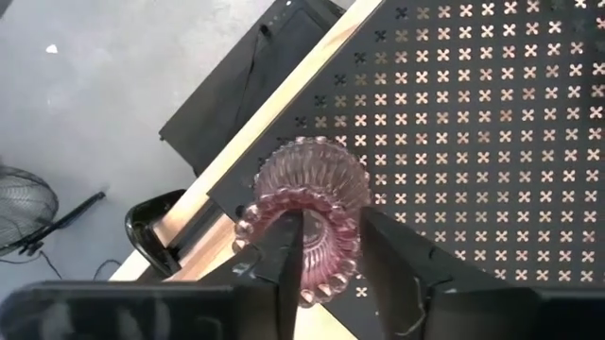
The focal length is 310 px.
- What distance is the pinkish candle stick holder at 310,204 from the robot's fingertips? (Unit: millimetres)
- about 11 mm
